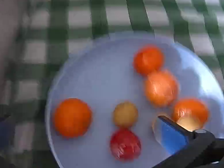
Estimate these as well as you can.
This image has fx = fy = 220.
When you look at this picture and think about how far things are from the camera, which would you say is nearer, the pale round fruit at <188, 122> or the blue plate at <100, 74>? The pale round fruit.
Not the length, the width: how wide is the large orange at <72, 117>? 0.04 meters.
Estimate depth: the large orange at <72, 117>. 0.19 meters.
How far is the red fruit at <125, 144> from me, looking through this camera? 0.18 meters.
